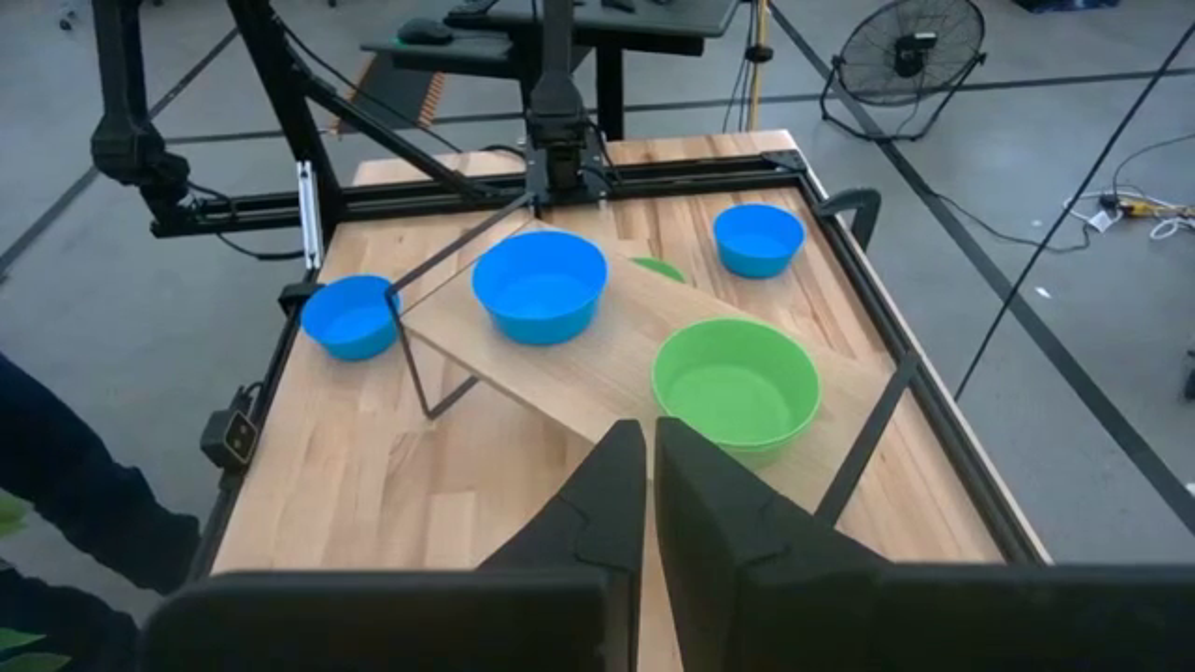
To reach the blue mini bowl seen at x=346, y=318, the fan would have to move horizontally in the image, toward the left.
Sliding the fan over to the blue mini bowl seen at x=346, y=318 would move it in the image in this vertical direction: down.
To place the green bowl seen at x=736, y=383 at the blue mini bowl seen at x=346, y=318, the robot would have to move it horizontally to the left in the image.
Vertical direction in the photo, the green bowl seen at x=736, y=383 to the fan: up.
Relative to the green bowl seen at x=736, y=383, the blue mini bowl seen at x=346, y=318 in camera depth is farther.
Pushing the green bowl seen at x=736, y=383 to the fan moves it, in depth from the camera, farther
